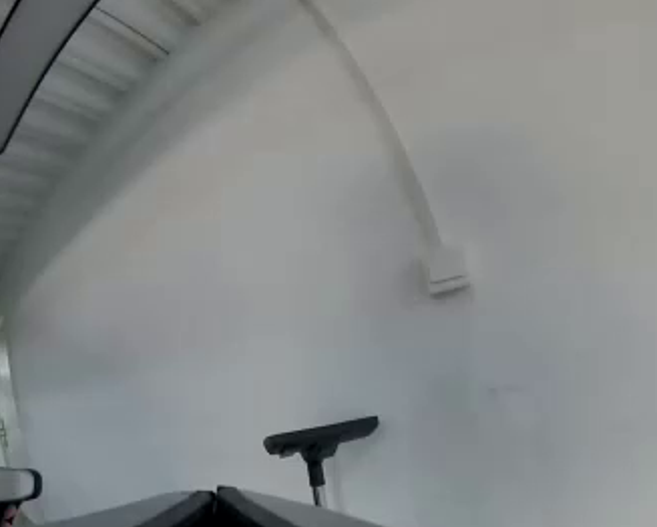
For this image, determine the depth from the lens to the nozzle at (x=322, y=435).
22.6 inches.
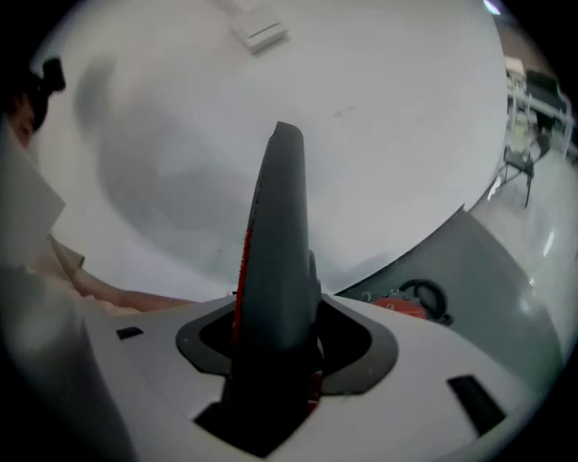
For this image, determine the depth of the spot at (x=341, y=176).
15.0 inches.
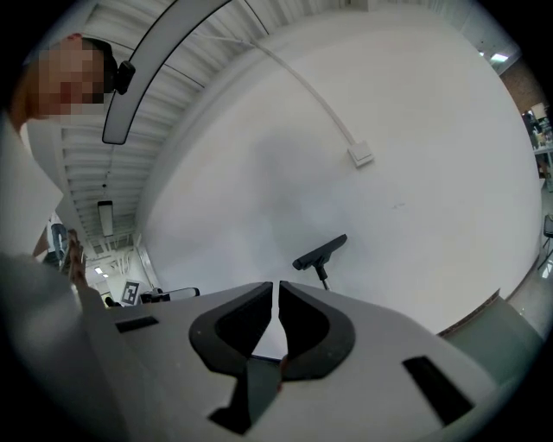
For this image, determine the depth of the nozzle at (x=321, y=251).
18.1 inches.
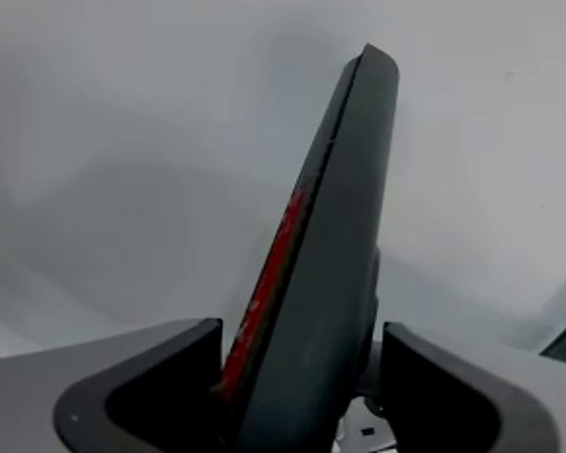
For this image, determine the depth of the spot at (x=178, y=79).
9.2 inches.
